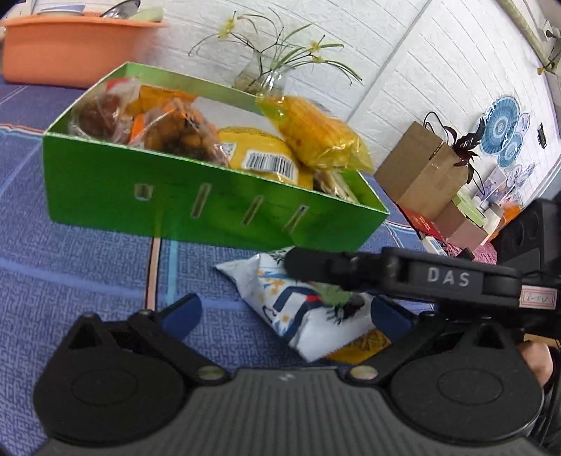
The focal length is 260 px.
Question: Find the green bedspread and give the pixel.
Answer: Not in frame

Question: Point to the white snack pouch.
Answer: column 302, row 309

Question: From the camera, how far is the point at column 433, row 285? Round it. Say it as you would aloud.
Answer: Eleven centimetres

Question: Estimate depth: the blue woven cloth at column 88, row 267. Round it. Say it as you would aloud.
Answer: Thirteen centimetres

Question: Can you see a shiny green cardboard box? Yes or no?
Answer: Yes

